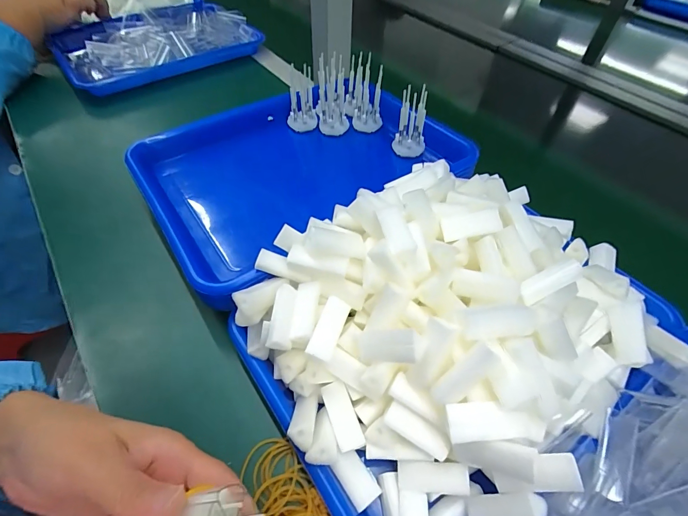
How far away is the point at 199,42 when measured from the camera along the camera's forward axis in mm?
692

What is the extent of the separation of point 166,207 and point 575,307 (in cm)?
37.7

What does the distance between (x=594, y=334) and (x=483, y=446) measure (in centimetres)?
14.0

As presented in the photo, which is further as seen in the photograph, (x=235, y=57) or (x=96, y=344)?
(x=235, y=57)

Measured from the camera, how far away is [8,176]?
0.70 meters

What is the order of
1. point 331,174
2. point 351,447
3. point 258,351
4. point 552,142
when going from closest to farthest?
1. point 351,447
2. point 258,351
3. point 331,174
4. point 552,142

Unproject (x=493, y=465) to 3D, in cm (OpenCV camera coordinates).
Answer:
(8.7, 12.1, 21.0)

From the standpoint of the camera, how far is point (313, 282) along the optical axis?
27.5cm

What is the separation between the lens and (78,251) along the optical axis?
1.407ft

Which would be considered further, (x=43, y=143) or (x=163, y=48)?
(x=163, y=48)

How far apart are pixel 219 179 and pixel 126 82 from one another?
0.32m

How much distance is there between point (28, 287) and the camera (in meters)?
0.83

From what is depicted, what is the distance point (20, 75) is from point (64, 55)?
0.08 m

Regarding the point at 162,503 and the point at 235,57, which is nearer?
the point at 162,503

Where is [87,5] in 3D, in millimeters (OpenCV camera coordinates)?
(-463, -454, 652)

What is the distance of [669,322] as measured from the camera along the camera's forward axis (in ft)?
1.02

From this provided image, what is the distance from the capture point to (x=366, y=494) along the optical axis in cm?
23.9

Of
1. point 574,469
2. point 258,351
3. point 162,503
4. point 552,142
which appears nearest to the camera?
point 162,503

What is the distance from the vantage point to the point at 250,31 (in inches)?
27.14

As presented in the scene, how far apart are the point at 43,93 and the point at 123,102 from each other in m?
0.15

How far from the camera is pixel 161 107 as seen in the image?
0.61m

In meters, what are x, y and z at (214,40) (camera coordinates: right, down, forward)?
(-0.249, -0.418, 0.696)

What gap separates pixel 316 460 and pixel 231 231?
0.36 metres
